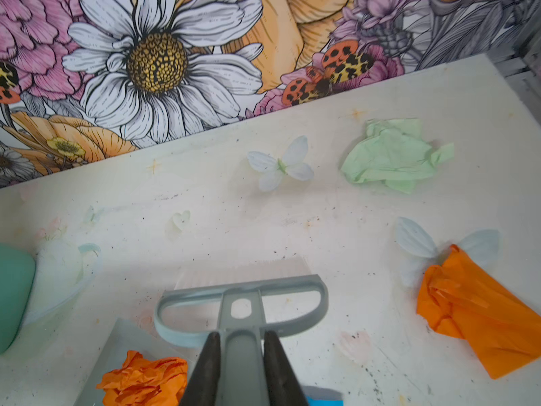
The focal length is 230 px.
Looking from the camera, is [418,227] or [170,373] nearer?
[170,373]

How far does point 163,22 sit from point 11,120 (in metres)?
0.345

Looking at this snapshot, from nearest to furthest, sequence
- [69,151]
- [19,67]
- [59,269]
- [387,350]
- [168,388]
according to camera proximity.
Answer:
1. [168,388]
2. [387,350]
3. [19,67]
4. [59,269]
5. [69,151]

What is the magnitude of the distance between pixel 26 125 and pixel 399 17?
644mm

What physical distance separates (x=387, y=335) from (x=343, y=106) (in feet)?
1.069

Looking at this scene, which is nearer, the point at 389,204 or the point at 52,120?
the point at 389,204

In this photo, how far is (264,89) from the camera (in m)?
0.415

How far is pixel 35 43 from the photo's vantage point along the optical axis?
0.284 meters

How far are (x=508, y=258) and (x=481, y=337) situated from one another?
0.096 metres

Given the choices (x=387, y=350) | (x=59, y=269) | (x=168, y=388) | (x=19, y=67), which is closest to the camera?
(x=168, y=388)

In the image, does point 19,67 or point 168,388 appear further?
point 19,67

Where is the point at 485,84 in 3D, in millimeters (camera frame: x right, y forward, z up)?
(309, 386, 161)

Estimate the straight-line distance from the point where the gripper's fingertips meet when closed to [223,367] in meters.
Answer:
0.022

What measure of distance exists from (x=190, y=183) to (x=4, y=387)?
0.423 metres

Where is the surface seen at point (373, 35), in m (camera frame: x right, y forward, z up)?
(0.150, 0.375, 0.233)

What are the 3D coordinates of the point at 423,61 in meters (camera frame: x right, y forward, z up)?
(0.252, 0.431, 0.222)

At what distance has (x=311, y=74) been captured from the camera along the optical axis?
0.409 m

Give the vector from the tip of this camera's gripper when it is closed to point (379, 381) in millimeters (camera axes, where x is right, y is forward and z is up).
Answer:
(128, 161, -125)

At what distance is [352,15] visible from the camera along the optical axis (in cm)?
34.5

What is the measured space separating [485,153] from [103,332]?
588 mm

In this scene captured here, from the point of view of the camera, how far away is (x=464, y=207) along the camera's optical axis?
12.49 inches

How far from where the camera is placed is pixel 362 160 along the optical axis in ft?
1.134

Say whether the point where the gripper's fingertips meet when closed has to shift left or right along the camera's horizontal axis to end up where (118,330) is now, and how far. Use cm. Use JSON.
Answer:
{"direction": "left", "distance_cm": 21.5}

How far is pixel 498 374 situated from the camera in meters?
0.232

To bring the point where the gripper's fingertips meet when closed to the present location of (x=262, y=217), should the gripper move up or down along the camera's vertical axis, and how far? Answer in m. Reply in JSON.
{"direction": "up", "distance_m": 0.034}

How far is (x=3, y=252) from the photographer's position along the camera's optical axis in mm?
328

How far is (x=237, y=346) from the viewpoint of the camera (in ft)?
0.262
